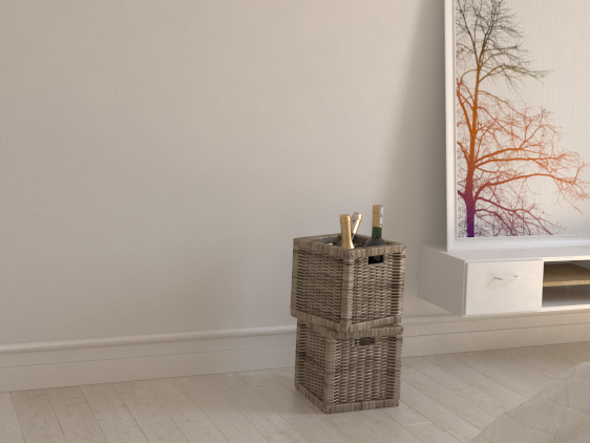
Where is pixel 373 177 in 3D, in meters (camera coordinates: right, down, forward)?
(0.30, -0.17, 3.61)

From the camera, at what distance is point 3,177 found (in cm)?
309

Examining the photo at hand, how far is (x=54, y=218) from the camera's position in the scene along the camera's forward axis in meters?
3.17

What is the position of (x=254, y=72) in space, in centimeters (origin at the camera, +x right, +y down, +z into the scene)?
(-15, -54, 336)

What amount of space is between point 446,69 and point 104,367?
1.68 m

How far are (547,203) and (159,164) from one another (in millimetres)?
1596

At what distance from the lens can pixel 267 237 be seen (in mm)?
3478

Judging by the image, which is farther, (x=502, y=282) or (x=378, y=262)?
(x=502, y=282)

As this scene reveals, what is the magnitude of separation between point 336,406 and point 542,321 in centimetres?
130

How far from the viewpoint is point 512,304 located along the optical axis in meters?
3.53

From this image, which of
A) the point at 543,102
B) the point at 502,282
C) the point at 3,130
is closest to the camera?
the point at 3,130

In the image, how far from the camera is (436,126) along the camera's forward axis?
3.68 m

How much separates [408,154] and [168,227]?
1.00 m

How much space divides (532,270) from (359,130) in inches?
33.2

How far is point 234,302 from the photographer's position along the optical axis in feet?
11.4

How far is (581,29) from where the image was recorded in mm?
3819

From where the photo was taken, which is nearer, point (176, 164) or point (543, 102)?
point (176, 164)

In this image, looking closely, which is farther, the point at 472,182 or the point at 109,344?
the point at 472,182

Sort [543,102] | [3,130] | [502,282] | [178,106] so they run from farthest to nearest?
[543,102] > [502,282] > [178,106] > [3,130]

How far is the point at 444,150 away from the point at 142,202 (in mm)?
1237

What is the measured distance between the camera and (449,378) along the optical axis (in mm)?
3522

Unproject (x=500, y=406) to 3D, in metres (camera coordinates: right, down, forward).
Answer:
(0.70, 0.62, 3.24)

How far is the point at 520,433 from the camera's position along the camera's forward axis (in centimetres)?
231
